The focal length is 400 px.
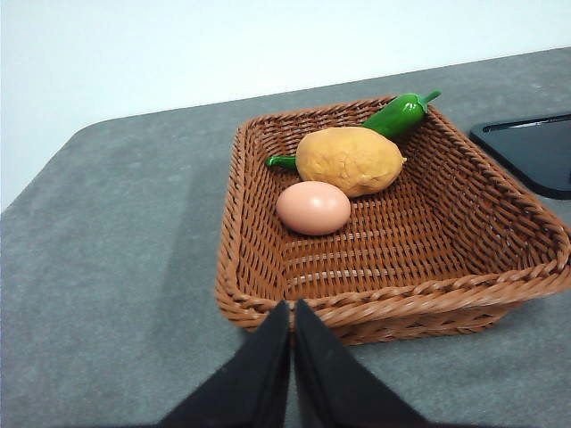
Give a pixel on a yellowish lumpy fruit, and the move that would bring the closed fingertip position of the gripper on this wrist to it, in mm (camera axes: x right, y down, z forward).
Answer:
(348, 160), offset (45, -75, 211)

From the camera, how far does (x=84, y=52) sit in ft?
2.068

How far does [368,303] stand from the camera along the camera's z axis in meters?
0.198

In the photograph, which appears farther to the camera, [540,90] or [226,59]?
[226,59]

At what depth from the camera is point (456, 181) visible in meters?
0.316

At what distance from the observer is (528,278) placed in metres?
0.198

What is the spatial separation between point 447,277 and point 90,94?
0.629 metres

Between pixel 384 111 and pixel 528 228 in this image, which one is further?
pixel 384 111

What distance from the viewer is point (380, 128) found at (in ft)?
1.279

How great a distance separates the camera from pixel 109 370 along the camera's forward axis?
0.840ft

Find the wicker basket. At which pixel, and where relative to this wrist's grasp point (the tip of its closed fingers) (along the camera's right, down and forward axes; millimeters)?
(384,308), offset (43, 15, 71)

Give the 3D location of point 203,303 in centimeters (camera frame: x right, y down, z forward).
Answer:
(-6.4, 6.5, 29.6)

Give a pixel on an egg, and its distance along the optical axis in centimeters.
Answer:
[312,208], 30.7 centimeters

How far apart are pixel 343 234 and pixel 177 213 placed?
0.575 feet

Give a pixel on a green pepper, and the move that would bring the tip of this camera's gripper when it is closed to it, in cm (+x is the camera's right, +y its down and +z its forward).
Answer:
(393,115), offset (9.4, -12.3, 26.0)

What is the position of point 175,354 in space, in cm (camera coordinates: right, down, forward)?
(-7.5, 9.0, 26.0)

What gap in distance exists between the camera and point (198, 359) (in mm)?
255

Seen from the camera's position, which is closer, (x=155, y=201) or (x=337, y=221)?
(x=337, y=221)

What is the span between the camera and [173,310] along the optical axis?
0.293 meters

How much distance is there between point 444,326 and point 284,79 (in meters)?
0.558
